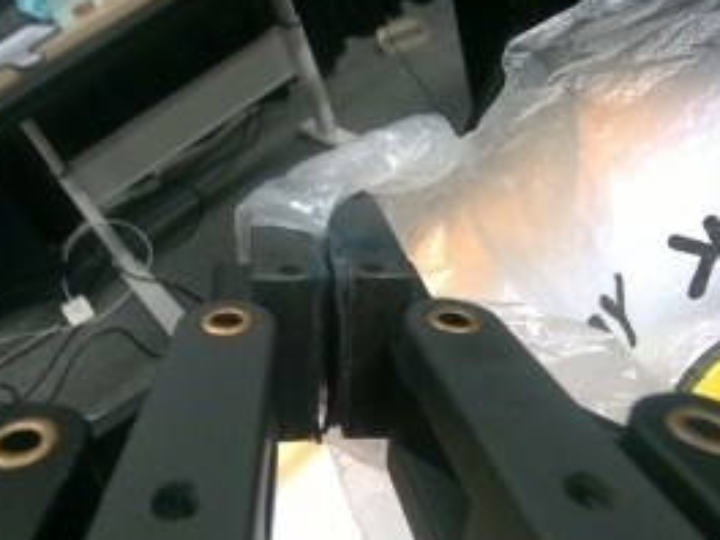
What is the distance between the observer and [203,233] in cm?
168.7

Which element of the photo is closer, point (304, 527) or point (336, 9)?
point (304, 527)

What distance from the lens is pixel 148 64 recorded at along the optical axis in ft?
4.785

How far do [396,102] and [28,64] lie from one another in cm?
124.3

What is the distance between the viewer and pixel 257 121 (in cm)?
205.4

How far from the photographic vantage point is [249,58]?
163.4 centimetres

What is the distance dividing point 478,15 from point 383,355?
141.3 centimetres

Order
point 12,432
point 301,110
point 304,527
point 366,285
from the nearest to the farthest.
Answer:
point 12,432 < point 366,285 < point 304,527 < point 301,110

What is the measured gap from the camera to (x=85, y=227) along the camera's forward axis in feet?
4.888

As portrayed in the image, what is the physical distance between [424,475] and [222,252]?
1574 millimetres

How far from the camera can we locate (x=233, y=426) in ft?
0.197

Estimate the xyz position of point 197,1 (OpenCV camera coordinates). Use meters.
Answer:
(-0.258, -0.425, 0.909)

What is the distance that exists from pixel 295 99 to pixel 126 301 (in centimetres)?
94.7

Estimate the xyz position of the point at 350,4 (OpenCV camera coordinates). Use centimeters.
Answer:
(-4.2, -96.6, 216.6)

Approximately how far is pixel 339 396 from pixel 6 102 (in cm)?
88.7

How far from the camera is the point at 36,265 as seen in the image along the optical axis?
5.043ft

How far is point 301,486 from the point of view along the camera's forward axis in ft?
1.145

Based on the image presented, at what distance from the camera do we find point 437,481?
0.081m

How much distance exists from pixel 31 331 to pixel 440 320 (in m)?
1.781

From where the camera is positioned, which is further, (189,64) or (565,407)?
(189,64)

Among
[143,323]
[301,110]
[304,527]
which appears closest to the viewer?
[304,527]

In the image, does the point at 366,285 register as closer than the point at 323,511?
Yes

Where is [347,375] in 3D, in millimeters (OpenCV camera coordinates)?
(-2, 16, 91)
